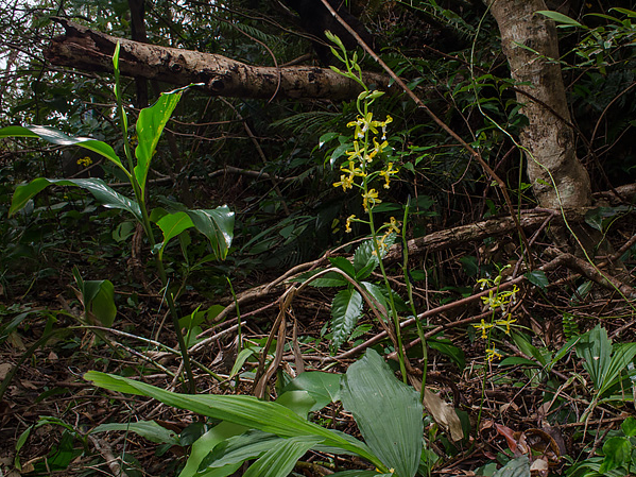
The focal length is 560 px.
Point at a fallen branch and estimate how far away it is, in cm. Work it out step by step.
Pixel: (413, 250)
Edges: (216, 320), (553, 211)
Apparent size = √((553 - 216)² + (320 - 211)²) = 354 px
Physical size ≈ 94.8 cm
Depth = focal length · physical size / apparent size = 560 · 94.8 / 354 = 150.0 cm
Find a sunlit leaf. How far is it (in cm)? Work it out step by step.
Pixel: (81, 183)
Edges: (15, 189), (138, 205)
Apparent size = √((138 - 15)² + (205 - 189)²) = 124 px
Physical size ≈ 19.1 cm
Depth = focal length · physical size / apparent size = 560 · 19.1 / 124 = 86.3 cm
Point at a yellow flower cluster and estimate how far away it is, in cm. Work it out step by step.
Pixel: (363, 160)
Edges: (349, 231), (368, 112)
Apparent size = √((368 - 349)² + (231 - 112)²) = 121 px
Physical size ≈ 17.9 cm
Depth = focal length · physical size / apparent size = 560 · 17.9 / 121 = 82.8 cm
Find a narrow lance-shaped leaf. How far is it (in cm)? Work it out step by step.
Pixel: (239, 413)
Edges: (86, 373), (381, 462)
Apparent size = √((381 - 86)² + (462 - 373)²) = 308 px
Physical size ≈ 35.0 cm
Depth = focal length · physical size / apparent size = 560 · 35.0 / 308 = 63.6 cm
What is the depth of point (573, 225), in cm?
149.4
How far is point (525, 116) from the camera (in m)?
1.545
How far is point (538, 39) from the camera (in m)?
1.499
